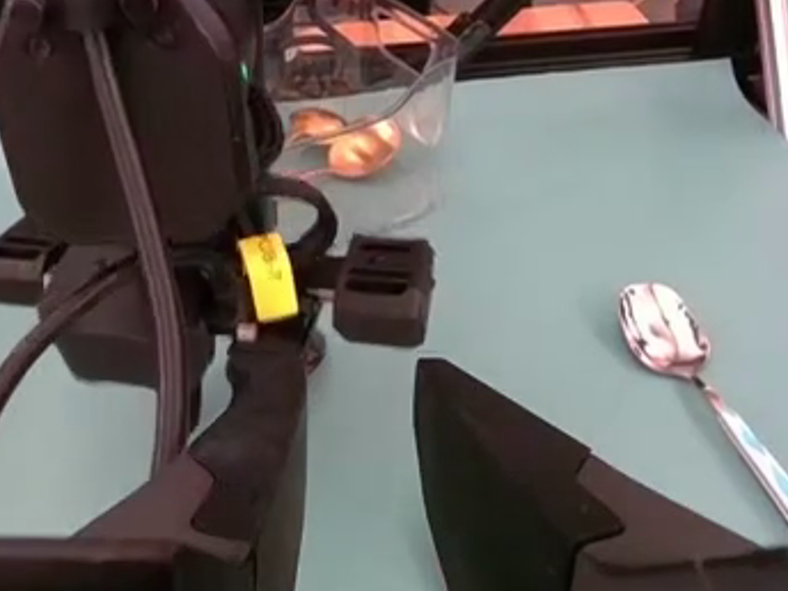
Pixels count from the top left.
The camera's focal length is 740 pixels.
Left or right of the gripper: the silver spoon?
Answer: Right.
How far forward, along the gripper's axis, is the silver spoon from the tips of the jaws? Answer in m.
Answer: Approx. 0.226 m.
